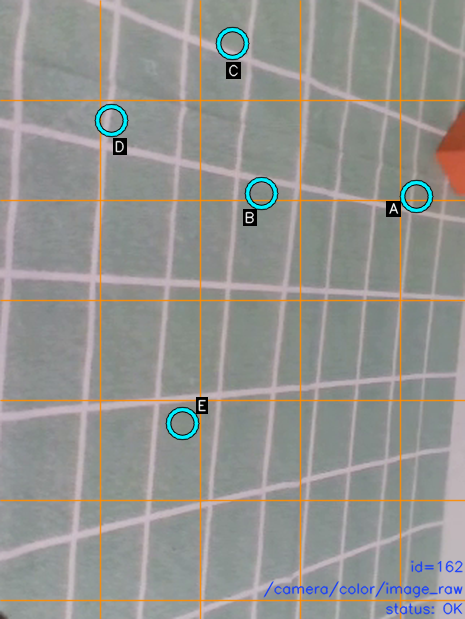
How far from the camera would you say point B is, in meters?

~0.409 meters

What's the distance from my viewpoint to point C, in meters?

~0.381 meters

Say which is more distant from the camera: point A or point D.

Point A

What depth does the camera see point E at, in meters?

~0.385 meters

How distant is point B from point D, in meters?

~0.102 meters

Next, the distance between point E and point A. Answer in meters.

~0.227 meters

